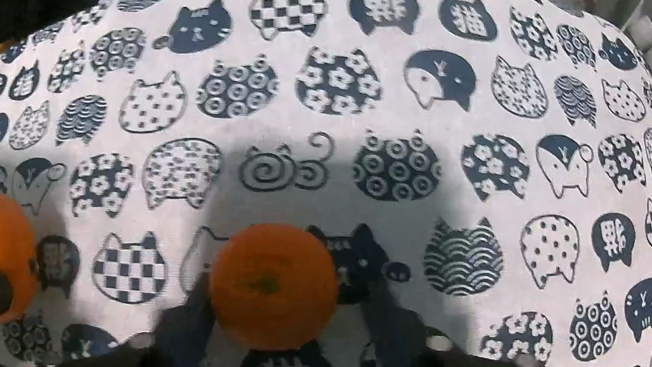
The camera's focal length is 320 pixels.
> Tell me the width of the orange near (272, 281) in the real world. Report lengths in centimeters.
4.1 cm
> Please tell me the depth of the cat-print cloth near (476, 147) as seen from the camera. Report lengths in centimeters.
13.2 cm
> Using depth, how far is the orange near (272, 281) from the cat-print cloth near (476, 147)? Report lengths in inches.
4.6 in
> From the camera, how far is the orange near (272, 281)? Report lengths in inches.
3.6 in
